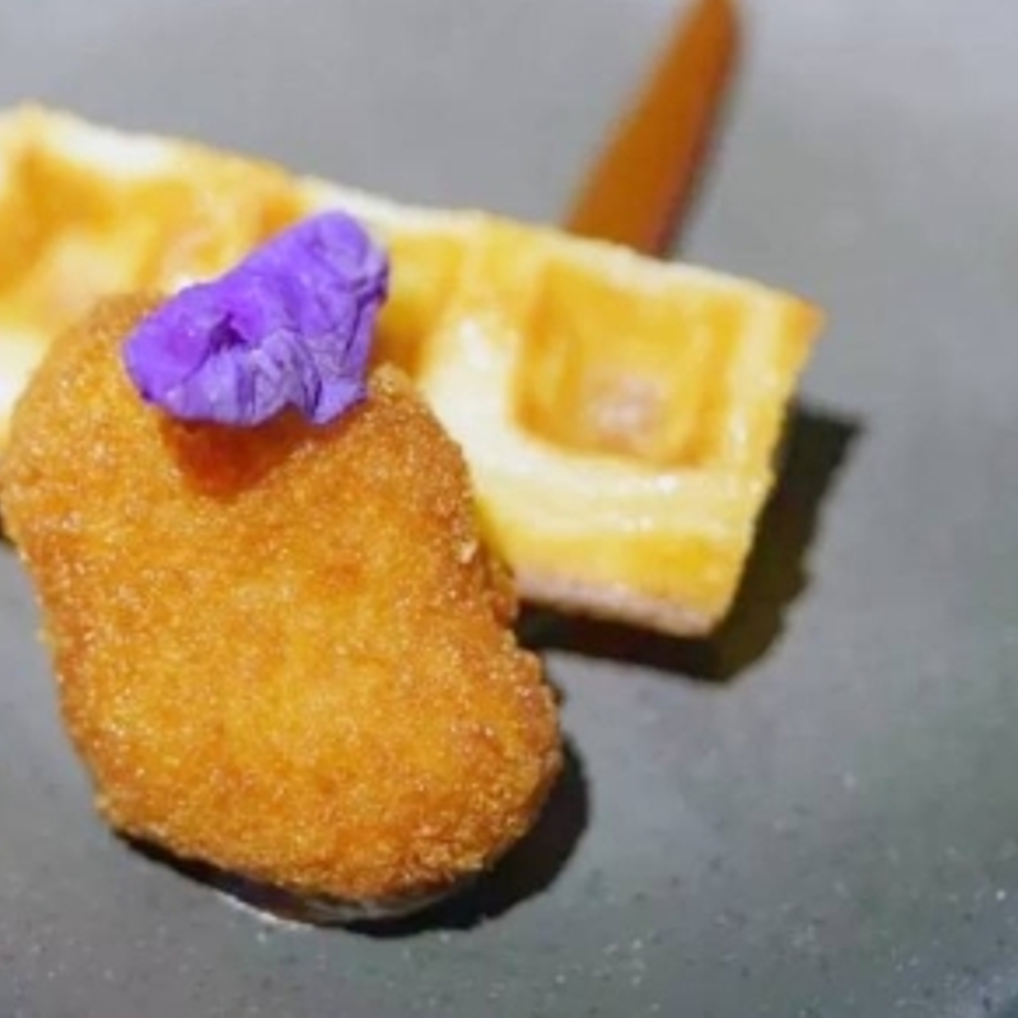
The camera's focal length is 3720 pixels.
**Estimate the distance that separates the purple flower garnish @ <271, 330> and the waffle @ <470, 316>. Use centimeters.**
Around 4.2cm.

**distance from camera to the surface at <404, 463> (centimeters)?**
Around 34.1cm.

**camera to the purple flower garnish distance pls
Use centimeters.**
Around 33.4cm.

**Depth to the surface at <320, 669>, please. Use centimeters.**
Around 33.7cm.

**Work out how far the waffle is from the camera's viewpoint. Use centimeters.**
Around 37.1cm.

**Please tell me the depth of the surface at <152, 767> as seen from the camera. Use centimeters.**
Around 34.0cm.

